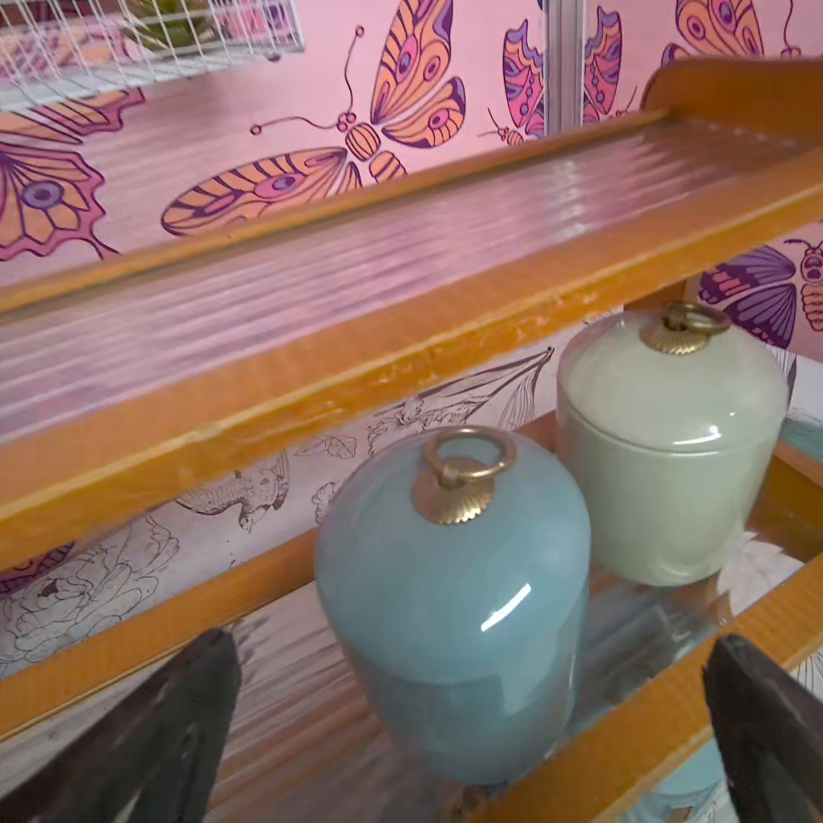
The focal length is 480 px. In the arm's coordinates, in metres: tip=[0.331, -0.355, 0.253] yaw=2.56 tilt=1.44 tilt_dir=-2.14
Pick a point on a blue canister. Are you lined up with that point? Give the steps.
Blue canister: pixel (456, 597)
Spot straight below the gripper: (506, 816)
Gap right in the image ≈ -0.006 m
Gap up in the image ≈ 0.018 m
Image right, in the arm's axes = (cos(yaw), sin(yaw)) = (cos(2.56), sin(2.56)) = (-0.836, 0.549)
Image up, in the arm's axes = (-sin(yaw), cos(yaw)) = (-0.549, -0.836)
Move = gap right * image right + gap up * image up = -0.006 * (-0.836, 0.549) + 0.018 * (-0.549, -0.836) = (-0.005, -0.018) m
Target = tip + move = (0.331, -0.355) + (-0.005, -0.018) = (0.326, -0.373) m
Distance to move = sqrt((-0.005)^2 + (-0.018)^2) = 0.019 m
Lined up (within 0.02 m)? 0.019 < 0.02, so yes
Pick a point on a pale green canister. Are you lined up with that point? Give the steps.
Pale green canister: pixel (667, 477)
Spot straight below the gripper: (506, 816)
Gap right in the image ≈ 0.059 m
Gap up in the image ≈ 0.061 m
Image right, in the arm's axes = (cos(yaw), sin(yaw)) = (cos(2.56), sin(2.56)) = (-0.836, 0.549)
Image up, in the arm's axes = (-sin(yaw), cos(yaw)) = (-0.549, -0.836)
Move = gap right * image right + gap up * image up = 0.059 * (-0.836, 0.549) + 0.061 * (-0.549, -0.836) = (-0.083, -0.019) m
Target = tip + move = (0.331, -0.355) + (-0.083, -0.019) = (0.248, -0.374) m
Distance to move = sqrt((-0.083)^2 + (-0.019)^2) = 0.085 m
Lined up (within 0.02 m)? 0.085 >= 0.02, so no
